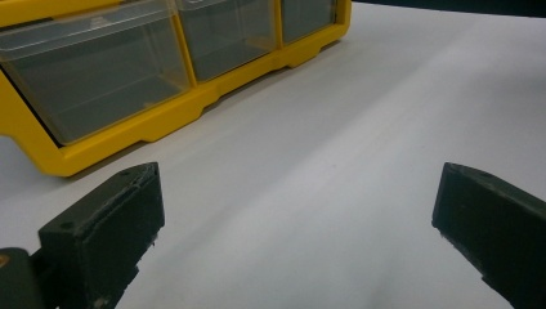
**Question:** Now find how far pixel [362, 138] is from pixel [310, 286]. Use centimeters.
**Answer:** 13.4 cm

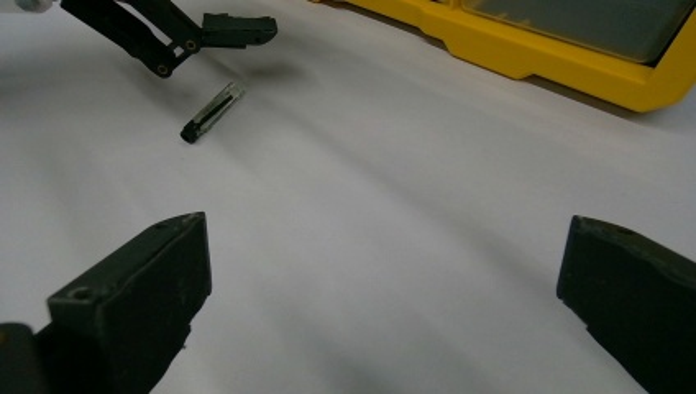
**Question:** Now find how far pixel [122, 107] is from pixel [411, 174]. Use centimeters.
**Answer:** 20.4 cm

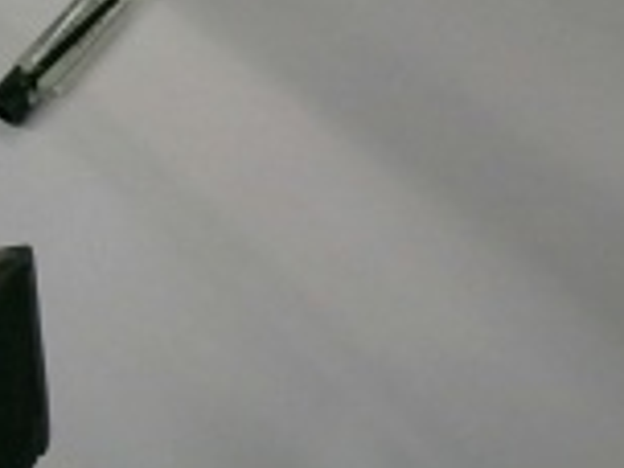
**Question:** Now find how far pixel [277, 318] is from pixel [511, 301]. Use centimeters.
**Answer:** 4.5 cm

